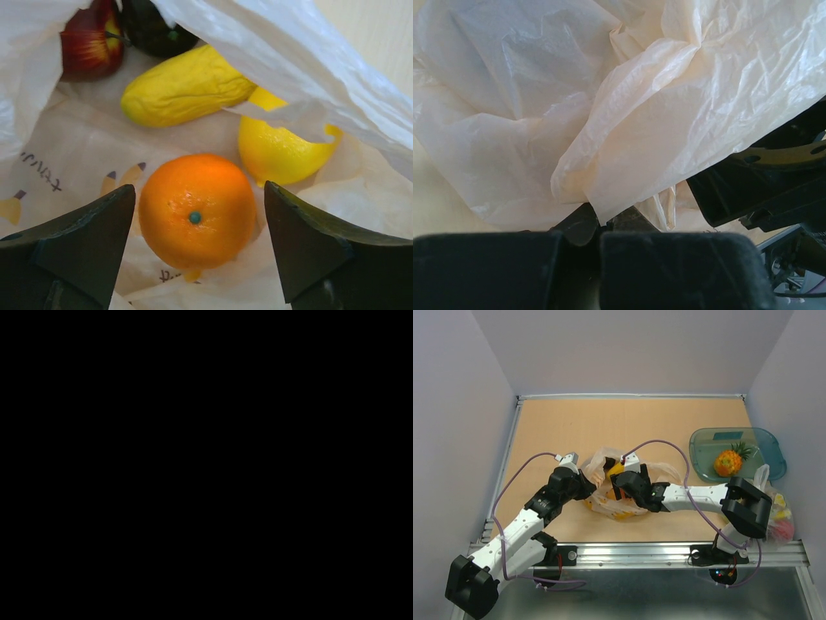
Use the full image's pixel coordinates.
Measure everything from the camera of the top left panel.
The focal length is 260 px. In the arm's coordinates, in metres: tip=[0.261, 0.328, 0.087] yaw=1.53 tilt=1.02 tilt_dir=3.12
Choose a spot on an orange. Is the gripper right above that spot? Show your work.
Orange: at (197, 209)
Where the gripper would land: (194, 190)
Offset right in the image: about 0.003 m
Offset up in the image: about -0.010 m
Image right, in the arm's axes = (cos(yaw), sin(yaw)) = (cos(1.53), sin(1.53)) = (0.041, 0.999)
Image up, in the arm's axes = (-sin(yaw), cos(yaw)) = (-0.999, 0.041)
Move = offset right * image right + offset up * image up = 0.003 * (0.041, 0.999) + (-0.010) * (-0.999, 0.041) = (0.010, 0.003) m
Target = tip + move = (0.261, 0.328) + (0.010, 0.003) = (0.271, 0.331) m
Distance to move = sqrt(0.010^2 + 0.003^2) = 0.010 m
Lined up (within 0.02 m)? 0.010 < 0.02, so yes
